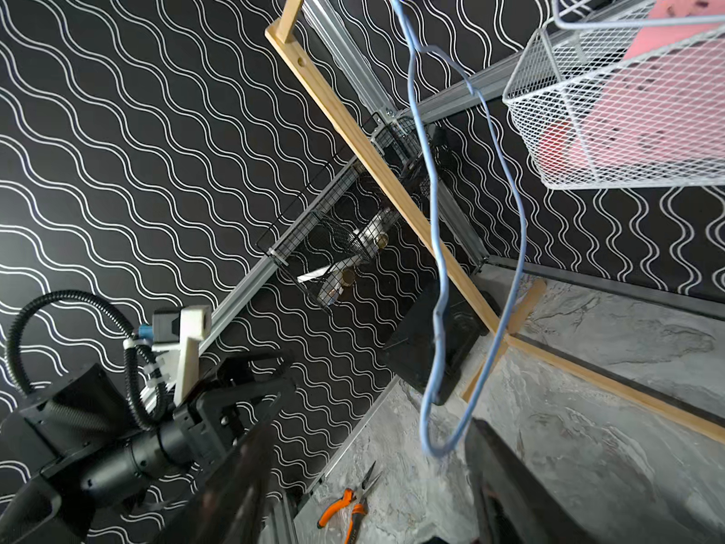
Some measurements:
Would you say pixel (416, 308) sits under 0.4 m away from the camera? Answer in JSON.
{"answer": false}

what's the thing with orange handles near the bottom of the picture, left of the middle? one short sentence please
it's a pair of pliers or cutters with orange and black handles.

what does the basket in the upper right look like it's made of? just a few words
white metal wire mesh

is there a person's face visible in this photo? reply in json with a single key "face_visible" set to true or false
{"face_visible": false}

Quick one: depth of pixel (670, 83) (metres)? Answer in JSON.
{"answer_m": 0.20}

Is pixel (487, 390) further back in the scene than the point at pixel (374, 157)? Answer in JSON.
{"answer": true}

